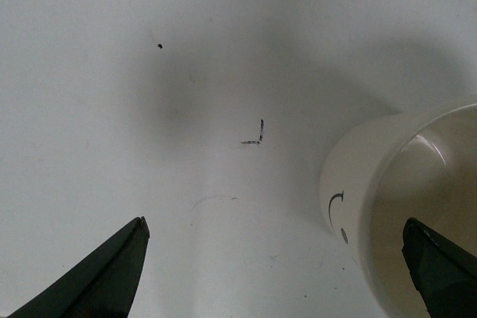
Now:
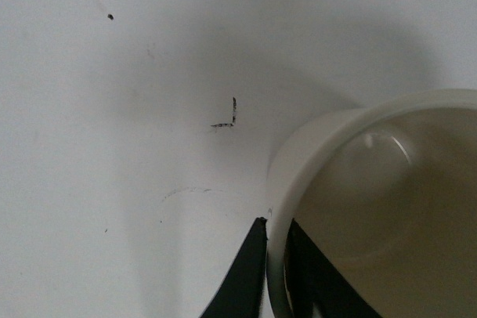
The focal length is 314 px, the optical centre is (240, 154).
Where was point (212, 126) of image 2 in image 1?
[242, 143]
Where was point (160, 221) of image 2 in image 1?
[191, 224]
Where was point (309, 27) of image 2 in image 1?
[329, 63]
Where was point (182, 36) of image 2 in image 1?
[220, 65]
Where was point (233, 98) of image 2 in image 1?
[261, 119]
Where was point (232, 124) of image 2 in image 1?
[259, 141]
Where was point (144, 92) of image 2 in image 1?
[184, 111]
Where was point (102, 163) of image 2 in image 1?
[143, 170]
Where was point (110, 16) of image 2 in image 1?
[160, 46]
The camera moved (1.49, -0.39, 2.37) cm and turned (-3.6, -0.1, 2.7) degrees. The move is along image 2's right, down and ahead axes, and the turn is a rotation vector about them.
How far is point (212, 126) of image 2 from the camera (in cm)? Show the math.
Match in image 1: (242, 143)
Lens distortion: small
Corrected for the turn = (242, 143) rotated by (3.6, 0.1, -2.7) degrees = (242, 123)
Parallax in x = 242 - 212 = 30 px
Pixels from centre = 242 - 240 = 2 px
Depth = (focal length * move right - pixels from centre * move ahead) / parallax = (314 * 1.49 - 2 * 2.37) / 30 = (467.86 - 4.74) / 30 = 463.12 / 30 = 15.4 cm
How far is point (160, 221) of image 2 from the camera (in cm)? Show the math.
Match in image 1: (191, 224)
Lens distortion: small
Corrected for the turn = (191, 224) rotated by (3.6, 0.1, -2.7) degrees = (195, 206)
Parallax in x = 195 - 160 = 35 px
Pixels from centre = 195 - 240 = -45 px
Depth = (focal length * move right - pixels from centre * move ahead) / parallax = (314 * 1.49 - (-45) * 2.37) / 35 = (467.86 - (-106.65)) / 35 = 574.51 / 35 = 16.4 cm
